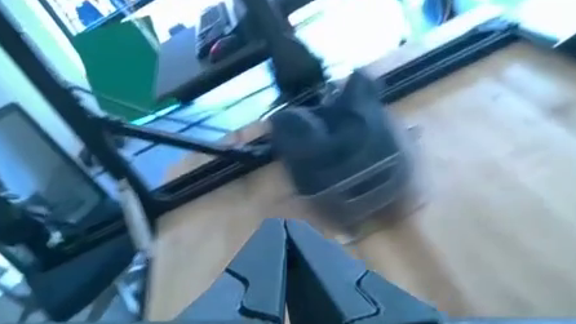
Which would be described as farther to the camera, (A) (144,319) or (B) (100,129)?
(B) (100,129)

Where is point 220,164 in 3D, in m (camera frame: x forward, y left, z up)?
(0.829, 0.138, -0.005)

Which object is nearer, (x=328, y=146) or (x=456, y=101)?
(x=328, y=146)

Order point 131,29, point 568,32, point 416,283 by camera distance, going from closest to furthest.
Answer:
point 416,283
point 568,32
point 131,29

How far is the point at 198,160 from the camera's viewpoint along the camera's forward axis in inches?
34.74

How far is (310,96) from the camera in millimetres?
730

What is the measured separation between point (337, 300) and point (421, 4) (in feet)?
11.272

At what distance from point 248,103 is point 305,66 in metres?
0.330

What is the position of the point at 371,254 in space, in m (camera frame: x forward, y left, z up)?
(0.534, -0.102, -0.116)

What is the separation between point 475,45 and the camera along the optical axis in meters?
0.772

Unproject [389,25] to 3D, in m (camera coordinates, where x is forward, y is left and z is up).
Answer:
(3.111, -0.724, 0.993)

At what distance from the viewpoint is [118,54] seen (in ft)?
11.003

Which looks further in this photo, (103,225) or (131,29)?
(131,29)

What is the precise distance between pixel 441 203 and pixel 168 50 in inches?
49.33

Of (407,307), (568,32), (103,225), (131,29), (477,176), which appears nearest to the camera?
(407,307)

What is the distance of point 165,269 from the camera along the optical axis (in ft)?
2.211

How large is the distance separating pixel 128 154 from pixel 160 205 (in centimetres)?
12.3

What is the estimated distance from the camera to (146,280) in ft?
2.210

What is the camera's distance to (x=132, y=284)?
683mm

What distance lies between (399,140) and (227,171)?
1.227 ft

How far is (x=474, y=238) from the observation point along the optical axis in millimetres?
495

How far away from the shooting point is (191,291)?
61.1 cm

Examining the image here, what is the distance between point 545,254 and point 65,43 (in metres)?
3.857
